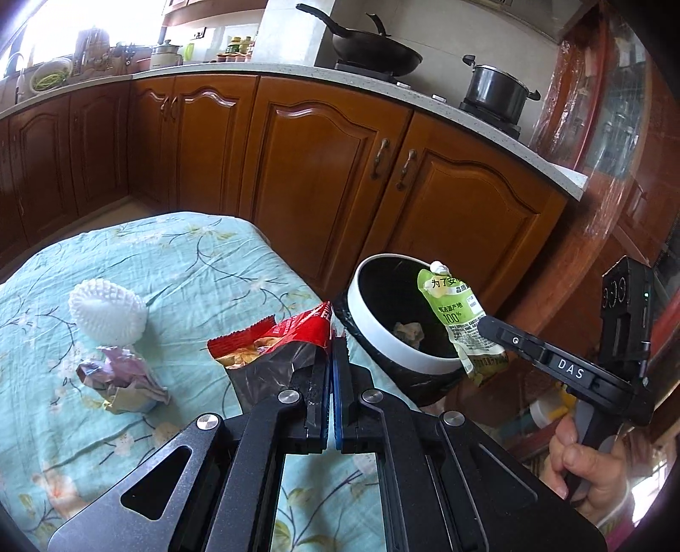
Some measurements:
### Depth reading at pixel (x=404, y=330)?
42.5 cm

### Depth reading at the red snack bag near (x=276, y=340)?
12.6 cm

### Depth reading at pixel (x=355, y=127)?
57.2 cm

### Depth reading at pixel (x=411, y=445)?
5.7 cm

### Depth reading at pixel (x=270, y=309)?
29.2 cm

